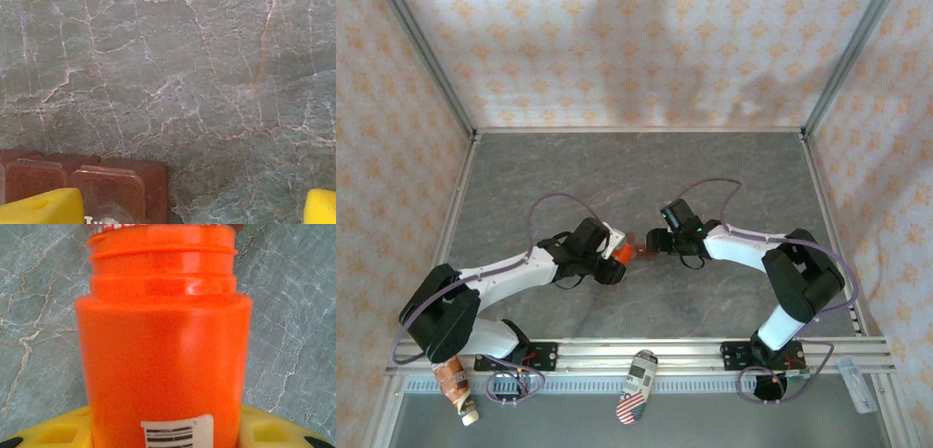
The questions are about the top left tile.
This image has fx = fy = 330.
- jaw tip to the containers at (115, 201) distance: 2.6cm
